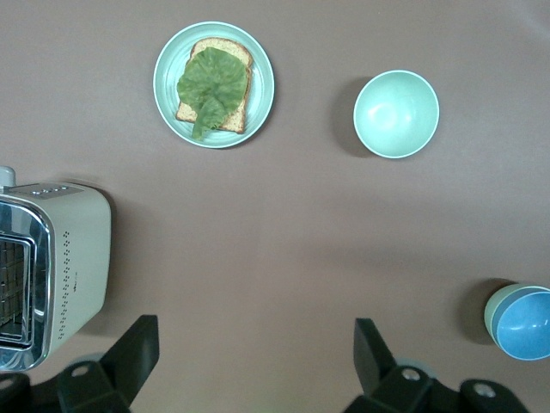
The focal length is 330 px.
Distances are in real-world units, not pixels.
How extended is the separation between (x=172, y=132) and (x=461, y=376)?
0.73 metres

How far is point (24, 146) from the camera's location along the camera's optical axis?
23.16 inches

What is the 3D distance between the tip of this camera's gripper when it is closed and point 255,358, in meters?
0.55

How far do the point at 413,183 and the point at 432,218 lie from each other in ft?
0.25

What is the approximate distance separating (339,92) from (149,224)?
41.3cm

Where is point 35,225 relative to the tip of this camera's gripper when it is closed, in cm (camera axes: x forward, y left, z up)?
(26.7, 30.6, 4.2)

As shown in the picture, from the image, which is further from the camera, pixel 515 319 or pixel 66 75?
pixel 515 319

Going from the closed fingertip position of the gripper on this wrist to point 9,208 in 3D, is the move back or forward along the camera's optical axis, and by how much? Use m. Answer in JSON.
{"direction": "forward", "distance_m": 0.261}

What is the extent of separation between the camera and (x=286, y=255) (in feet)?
2.03

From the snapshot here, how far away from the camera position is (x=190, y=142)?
0.59m

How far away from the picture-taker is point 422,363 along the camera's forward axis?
65.7 cm

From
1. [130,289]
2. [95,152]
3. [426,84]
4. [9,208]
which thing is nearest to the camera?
[9,208]

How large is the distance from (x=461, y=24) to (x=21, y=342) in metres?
0.84

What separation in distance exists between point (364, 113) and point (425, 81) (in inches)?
4.02

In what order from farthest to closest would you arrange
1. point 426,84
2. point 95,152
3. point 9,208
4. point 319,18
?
1. point 95,152
2. point 319,18
3. point 426,84
4. point 9,208

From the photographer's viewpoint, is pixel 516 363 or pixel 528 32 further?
pixel 516 363

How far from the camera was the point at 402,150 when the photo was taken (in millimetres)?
551

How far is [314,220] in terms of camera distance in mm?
609

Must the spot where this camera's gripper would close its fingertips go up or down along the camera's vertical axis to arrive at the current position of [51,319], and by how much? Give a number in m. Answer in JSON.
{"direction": "down", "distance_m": 0.091}

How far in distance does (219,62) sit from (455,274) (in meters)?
0.57

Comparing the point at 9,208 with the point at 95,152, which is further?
the point at 95,152

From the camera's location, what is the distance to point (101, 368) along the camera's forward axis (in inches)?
4.41

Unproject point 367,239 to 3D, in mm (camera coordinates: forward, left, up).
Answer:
(615, -165, -54)

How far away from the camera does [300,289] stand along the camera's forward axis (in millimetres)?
631

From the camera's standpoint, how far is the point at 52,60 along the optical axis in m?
0.56

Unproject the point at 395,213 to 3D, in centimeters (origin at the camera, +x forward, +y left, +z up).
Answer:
(60.6, -21.5, -0.7)

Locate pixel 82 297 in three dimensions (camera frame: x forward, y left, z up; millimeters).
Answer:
(529, 313, -139)
